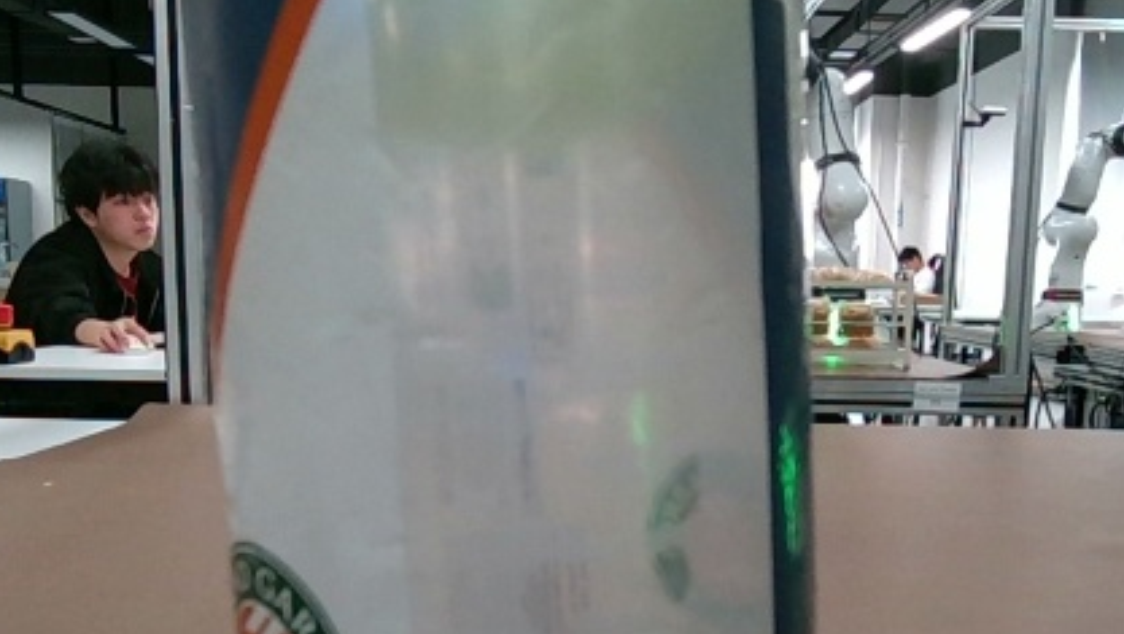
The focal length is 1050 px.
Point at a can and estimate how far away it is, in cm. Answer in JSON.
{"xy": [489, 6], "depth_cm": 8.7}
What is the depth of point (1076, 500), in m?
0.794
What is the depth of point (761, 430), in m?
0.101
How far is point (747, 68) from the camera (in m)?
0.095
